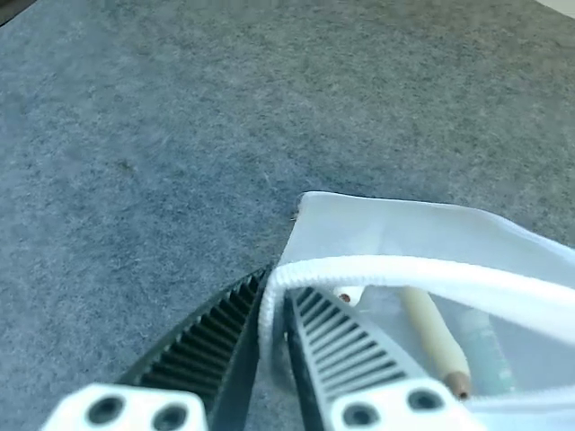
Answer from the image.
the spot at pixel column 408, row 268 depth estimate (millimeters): 118
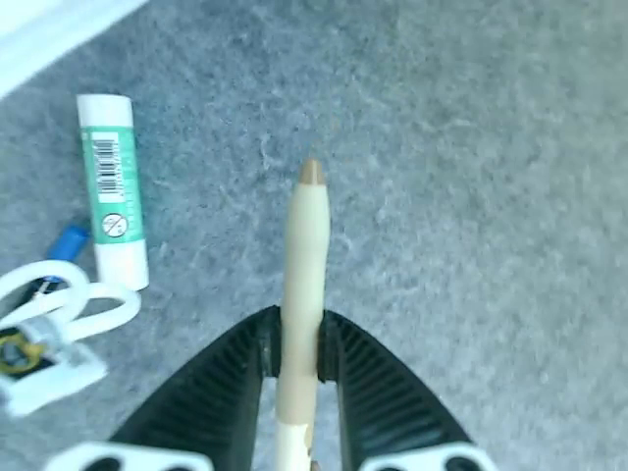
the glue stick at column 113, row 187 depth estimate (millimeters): 183
